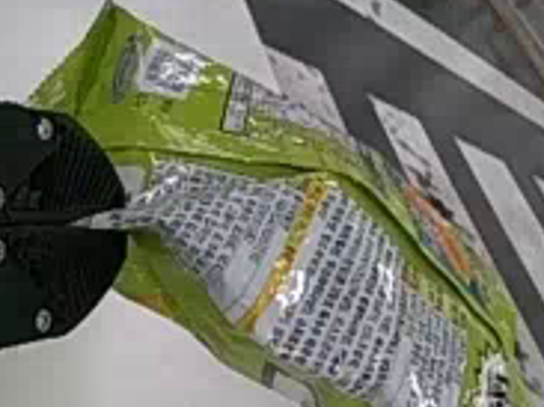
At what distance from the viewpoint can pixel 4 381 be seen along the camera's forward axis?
32.9 cm

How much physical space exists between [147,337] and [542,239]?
3.441 metres

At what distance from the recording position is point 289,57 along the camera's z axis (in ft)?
8.873

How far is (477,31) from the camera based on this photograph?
5.822 meters

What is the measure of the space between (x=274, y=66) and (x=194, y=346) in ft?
7.333

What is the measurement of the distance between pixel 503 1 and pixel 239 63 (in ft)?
24.132

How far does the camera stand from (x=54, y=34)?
1.727 feet

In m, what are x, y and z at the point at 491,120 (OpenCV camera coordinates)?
(1.485, -0.561, 4.255)

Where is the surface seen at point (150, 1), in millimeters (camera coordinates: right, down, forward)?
(-118, -199, 653)

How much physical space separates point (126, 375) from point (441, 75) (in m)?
3.983

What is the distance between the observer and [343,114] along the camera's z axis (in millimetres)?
2720

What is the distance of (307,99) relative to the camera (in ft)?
8.448

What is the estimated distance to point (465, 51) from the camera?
493.2cm

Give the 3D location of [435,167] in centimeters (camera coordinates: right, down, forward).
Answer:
(78.3, -17.0, 303.3)

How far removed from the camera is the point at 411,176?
2788mm

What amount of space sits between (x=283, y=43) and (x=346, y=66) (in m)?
0.440

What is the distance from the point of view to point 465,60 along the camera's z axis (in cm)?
474.9
